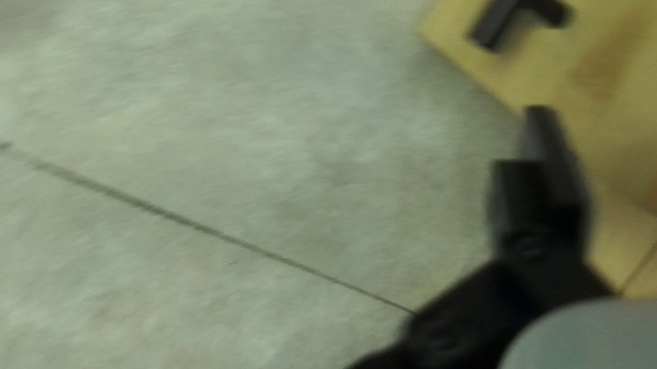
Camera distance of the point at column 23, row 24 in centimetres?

roughly 26.6 cm

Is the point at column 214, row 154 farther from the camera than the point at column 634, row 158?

yes

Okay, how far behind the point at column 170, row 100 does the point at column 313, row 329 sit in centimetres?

roughly 11.7 cm

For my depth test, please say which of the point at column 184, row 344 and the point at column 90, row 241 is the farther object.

the point at column 184, row 344

